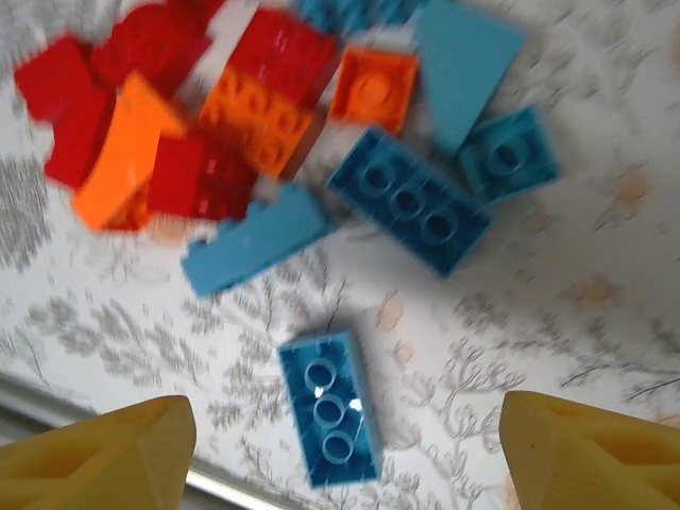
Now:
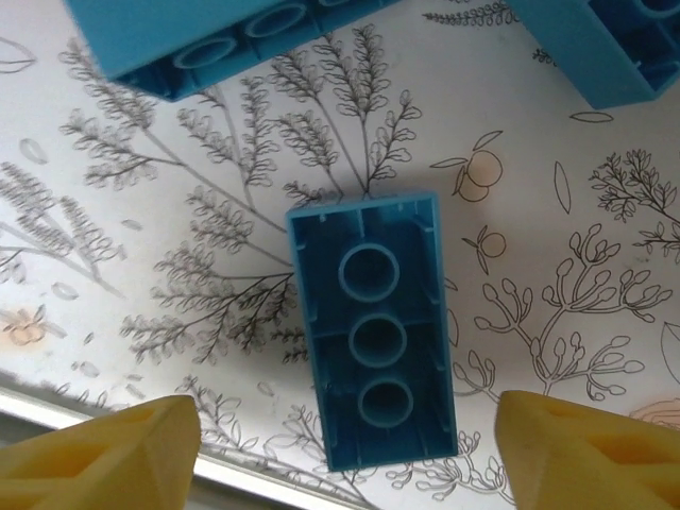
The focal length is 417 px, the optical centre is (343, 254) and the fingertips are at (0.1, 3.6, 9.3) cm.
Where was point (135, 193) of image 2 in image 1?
[213, 337]
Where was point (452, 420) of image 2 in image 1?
[374, 458]
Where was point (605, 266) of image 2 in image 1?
[475, 362]
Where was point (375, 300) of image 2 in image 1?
[324, 391]
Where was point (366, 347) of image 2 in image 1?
[324, 417]
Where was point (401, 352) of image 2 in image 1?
[341, 418]
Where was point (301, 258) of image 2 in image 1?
[286, 371]
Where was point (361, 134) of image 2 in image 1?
[322, 298]
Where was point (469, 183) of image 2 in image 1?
[383, 320]
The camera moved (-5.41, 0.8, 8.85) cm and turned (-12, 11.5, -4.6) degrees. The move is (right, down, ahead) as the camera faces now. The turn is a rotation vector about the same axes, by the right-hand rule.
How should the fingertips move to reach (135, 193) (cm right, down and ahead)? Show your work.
Match in image 1: (213, 337)
Lens distortion: small
With the camera's turn undone = (213, 337) rotated by (12, -11.5, 4.6) degrees = (113, 237)
Disparity in y = 237 - 193 = 44 px
Pixels from centre = 237 - 254 = -17 px
Depth = (focal length * move down - pixels from centre * move ahead) / disparity = (417 * 0.8 - (-17) * 8.85) / 44 = (333.6 - (-150.45)) / 44 = 484.05 / 44 = 11.0 cm
Right of the camera = (x - centre x) * depth / focal length = (135 - 343) * 11.0 / 417 = -5.5 cm
Down from the camera = (y - centre y) * depth / focal length = (193 - 254) * 11.0 / 417 = -1.6 cm
Offset = (right, down, depth) - fingertips = (-5.5, -1.6, 11.0) - (0.1, 3.6, 9.3) = (-5.6, -5.2, 1.7) cm
Between the fingers? no
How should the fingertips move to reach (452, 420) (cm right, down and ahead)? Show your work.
Match in image 1: (374, 458)
Lens distortion: small
With the camera's turn undone = (374, 458) rotated by (12, -11.5, 4.6) degrees = (278, 358)
Disparity in x = 278 - 452 = -174 px
Pixels from centre = 278 - 343 = -65 px
Depth = (focal length * move right - pixels from centre * move ahead) / disparity = (417 * (-5.41) - (-65) * 8.85) / (-174) = (-2255.97 - (-575.25)) / (-174) = -1680.72 / (-174) = 9.7 cm
Right of the camera = (x - centre x) * depth / focal length = (452 - 343) * 9.7 / 417 = 2.5 cm
Down from the camera = (y - centre y) * depth / focal length = (420 - 254) * 9.7 / 417 = 3.9 cm
Offset = (right, down, depth) - fingertips = (2.5, 3.9, 9.7) - (0.1, 3.6, 9.3) = (2.4, 0.3, 0.4) cm
Between the fingers? maybe
